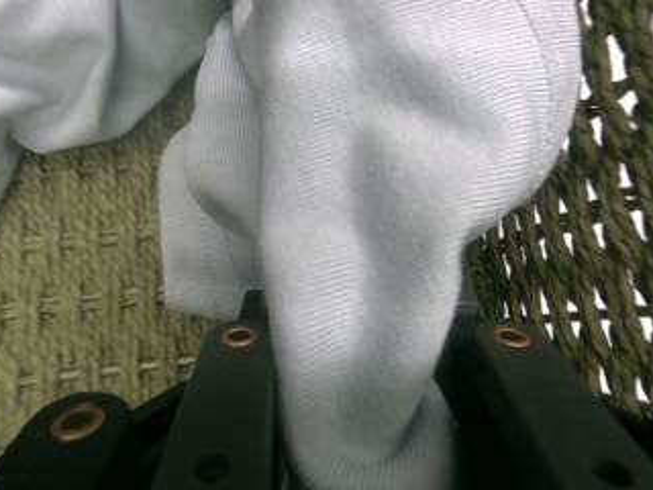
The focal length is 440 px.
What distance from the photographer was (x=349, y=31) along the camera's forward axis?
0.237 feet

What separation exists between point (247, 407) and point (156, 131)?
13.2 cm

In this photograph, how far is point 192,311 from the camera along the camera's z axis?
0.475 ft

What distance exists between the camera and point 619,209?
106mm

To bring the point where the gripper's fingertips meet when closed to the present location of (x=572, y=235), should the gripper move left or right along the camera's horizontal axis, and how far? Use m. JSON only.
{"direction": "right", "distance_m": 0.062}

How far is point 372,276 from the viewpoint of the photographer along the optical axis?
73mm

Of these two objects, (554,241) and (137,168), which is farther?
(137,168)

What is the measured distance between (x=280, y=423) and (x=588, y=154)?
0.327ft

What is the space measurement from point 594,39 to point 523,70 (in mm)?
53

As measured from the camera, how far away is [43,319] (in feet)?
0.471

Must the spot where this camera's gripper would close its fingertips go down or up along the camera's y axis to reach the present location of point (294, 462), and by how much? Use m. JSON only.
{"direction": "down", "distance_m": 0.026}

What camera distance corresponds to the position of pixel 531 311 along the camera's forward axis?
0.466 feet

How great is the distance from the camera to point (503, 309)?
15.7 cm

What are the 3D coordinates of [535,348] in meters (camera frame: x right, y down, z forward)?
(0.034, 0.017, 0.074)

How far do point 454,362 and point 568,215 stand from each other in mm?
67

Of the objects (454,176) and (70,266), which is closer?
(454,176)

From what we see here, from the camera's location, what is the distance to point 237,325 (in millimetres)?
82

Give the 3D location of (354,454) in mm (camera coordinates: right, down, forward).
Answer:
(4, 32, 69)

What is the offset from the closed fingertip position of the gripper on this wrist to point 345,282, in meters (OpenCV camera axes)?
(-0.001, -0.001, -0.041)

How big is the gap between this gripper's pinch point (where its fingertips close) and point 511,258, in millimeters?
68

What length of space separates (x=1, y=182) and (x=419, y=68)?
0.147m

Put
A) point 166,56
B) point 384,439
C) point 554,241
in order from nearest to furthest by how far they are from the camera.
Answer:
point 384,439 → point 554,241 → point 166,56

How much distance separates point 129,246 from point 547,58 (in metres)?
0.135

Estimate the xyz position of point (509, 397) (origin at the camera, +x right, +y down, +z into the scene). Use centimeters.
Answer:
(2.5, 2.1, 6.2)

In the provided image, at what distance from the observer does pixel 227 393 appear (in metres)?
0.064

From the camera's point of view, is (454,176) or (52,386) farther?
(52,386)

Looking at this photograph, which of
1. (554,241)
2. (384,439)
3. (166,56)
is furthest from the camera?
(166,56)
